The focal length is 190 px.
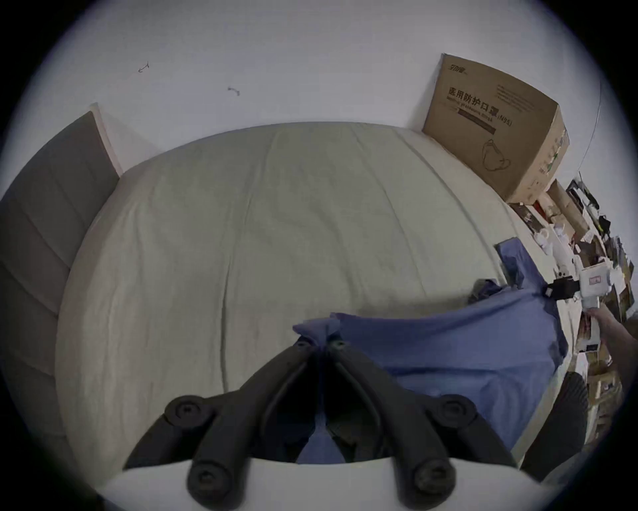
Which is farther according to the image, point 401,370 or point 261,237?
point 261,237

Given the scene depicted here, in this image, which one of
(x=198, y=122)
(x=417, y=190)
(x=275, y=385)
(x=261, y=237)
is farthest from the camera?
(x=198, y=122)

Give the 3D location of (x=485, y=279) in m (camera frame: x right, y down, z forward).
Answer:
(0.304, 0.043, 0.256)

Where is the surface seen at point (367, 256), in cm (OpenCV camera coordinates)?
(6.9, 0.0, 26.9)

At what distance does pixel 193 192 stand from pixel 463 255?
56.7cm

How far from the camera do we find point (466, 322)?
20.0cm

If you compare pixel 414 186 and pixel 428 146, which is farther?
pixel 428 146

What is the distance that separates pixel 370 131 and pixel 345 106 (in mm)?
171

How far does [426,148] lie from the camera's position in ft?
1.958

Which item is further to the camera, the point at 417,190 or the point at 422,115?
the point at 422,115

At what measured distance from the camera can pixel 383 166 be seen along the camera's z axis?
1.441 ft

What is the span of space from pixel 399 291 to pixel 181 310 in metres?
0.294

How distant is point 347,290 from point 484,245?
0.338 m

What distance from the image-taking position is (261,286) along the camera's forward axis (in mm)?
232

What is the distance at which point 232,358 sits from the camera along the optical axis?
0.179m

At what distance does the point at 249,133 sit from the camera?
55.1cm

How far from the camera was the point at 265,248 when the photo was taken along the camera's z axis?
0.267m

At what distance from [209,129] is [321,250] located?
715mm

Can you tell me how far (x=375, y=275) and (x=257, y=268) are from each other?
162mm

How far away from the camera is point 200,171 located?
39.6 centimetres

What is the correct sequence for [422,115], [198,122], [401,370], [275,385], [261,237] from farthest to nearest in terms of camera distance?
[422,115] → [198,122] → [261,237] → [401,370] → [275,385]

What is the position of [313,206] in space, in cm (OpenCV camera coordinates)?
(-1.1, -8.8, 32.4)

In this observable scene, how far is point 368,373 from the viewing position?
0.068 metres
